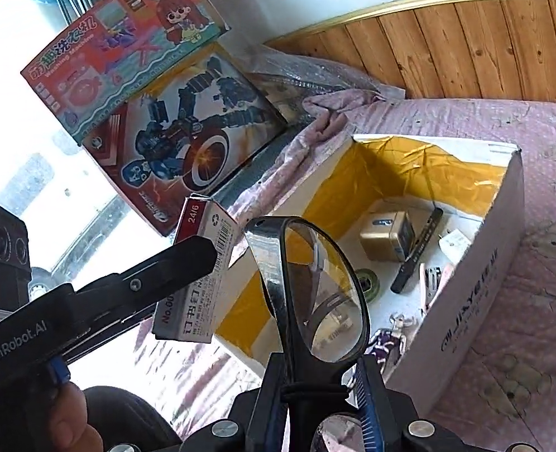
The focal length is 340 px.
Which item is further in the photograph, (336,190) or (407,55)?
(407,55)

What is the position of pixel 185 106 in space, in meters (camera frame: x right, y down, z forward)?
(-0.239, -0.306, 0.815)

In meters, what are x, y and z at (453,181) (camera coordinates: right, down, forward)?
(0.201, -0.058, 0.363)

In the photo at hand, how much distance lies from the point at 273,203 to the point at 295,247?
539 mm

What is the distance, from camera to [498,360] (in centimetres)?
24.7

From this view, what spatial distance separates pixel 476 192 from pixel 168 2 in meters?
0.861

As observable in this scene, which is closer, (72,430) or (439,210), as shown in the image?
(72,430)

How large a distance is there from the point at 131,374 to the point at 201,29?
0.831m

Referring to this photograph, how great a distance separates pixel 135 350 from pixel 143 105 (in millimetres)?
572

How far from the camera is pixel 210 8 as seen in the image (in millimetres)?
797

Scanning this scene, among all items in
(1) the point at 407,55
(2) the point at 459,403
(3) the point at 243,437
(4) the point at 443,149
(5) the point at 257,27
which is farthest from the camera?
(5) the point at 257,27

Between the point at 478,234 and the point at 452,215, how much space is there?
19.7 centimetres

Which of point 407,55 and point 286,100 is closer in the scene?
point 407,55

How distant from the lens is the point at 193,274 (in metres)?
0.153

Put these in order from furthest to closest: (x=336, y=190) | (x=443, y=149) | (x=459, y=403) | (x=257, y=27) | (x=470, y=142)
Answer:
(x=257, y=27), (x=336, y=190), (x=443, y=149), (x=470, y=142), (x=459, y=403)

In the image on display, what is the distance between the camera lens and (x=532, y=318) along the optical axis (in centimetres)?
25.4

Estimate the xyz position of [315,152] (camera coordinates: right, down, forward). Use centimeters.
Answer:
(7.7, -15.8, 72.0)

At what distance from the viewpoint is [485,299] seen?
26.1 centimetres

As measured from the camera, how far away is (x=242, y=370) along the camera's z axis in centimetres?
40.3

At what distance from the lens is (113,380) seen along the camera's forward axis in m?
0.541

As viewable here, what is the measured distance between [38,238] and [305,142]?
14.133 ft

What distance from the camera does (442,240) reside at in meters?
0.359

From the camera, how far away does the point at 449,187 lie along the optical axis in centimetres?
37.4
